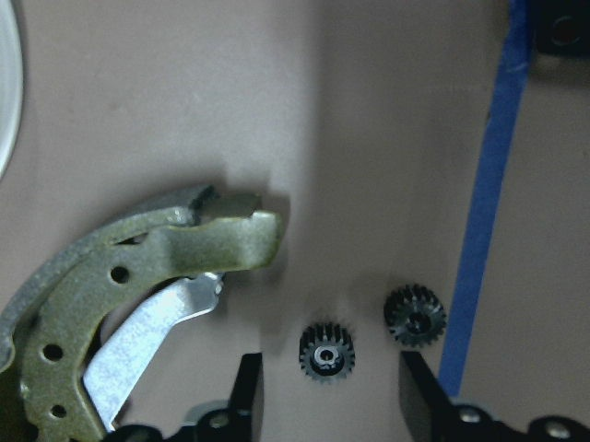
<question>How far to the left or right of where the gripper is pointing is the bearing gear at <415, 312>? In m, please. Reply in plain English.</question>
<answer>It comes to 0.032 metres right.</answer>
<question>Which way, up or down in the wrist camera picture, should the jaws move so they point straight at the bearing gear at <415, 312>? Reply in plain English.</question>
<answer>The gripper should go up.</answer>
